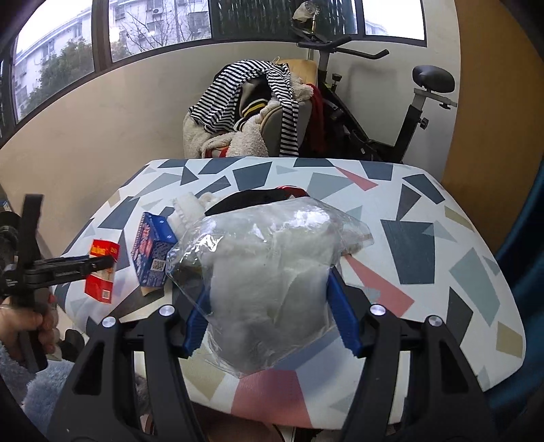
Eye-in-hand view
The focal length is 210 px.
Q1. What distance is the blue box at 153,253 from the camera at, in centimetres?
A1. 23.4

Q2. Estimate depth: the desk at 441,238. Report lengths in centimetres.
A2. 28.5

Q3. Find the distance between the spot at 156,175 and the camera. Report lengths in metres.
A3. 0.570

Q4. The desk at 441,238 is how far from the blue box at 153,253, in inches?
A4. 18.1

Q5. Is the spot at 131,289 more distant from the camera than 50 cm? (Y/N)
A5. N

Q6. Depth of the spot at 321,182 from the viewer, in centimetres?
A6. 45.8

